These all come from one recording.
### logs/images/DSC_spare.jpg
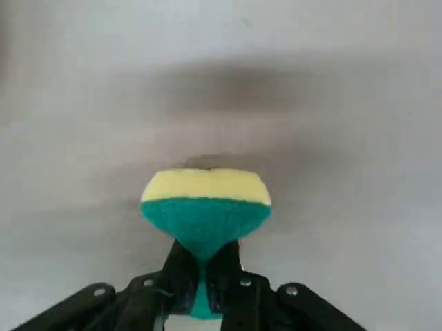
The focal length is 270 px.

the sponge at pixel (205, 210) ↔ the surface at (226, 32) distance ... 9.9 centimetres.
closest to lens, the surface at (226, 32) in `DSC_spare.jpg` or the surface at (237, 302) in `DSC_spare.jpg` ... The surface at (237, 302) in `DSC_spare.jpg`.
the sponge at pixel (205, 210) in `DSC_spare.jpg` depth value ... 13.3 centimetres.
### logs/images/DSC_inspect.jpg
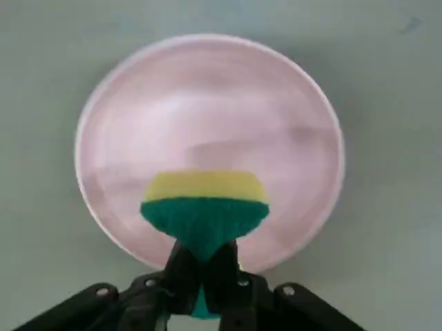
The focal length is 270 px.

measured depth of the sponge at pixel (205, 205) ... 13.4 centimetres.
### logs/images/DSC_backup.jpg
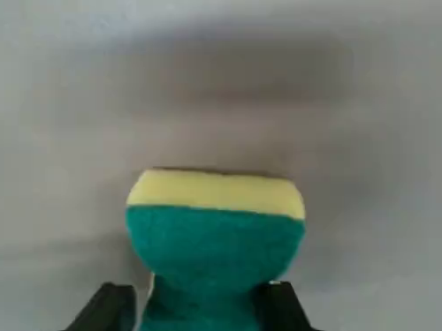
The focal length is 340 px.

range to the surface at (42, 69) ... 13.2 centimetres.
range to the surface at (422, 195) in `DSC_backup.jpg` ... 15.0 centimetres.
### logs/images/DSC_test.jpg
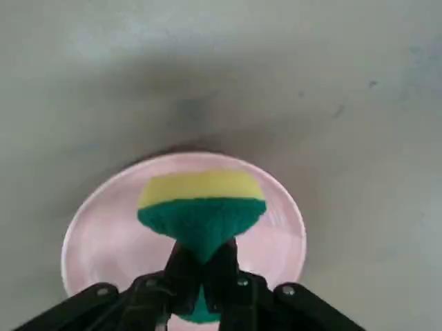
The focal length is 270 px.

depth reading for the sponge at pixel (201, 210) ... 13.2 centimetres.
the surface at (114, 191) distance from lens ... 19.8 centimetres.
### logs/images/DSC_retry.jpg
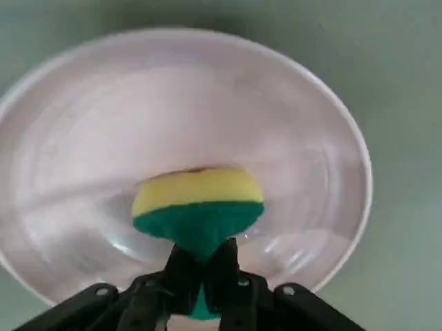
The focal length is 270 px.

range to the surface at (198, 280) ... 11.7 centimetres.
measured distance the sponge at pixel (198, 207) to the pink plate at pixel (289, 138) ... 5.9 centimetres.
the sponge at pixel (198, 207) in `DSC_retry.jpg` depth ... 13.8 centimetres.
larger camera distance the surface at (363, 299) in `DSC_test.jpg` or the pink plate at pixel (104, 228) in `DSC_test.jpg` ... The surface at (363, 299) in `DSC_test.jpg`.
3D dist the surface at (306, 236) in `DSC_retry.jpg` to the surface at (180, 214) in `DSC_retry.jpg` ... 8.2 centimetres.
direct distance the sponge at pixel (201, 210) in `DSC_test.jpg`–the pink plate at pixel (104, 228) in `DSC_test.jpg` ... 12.0 centimetres.
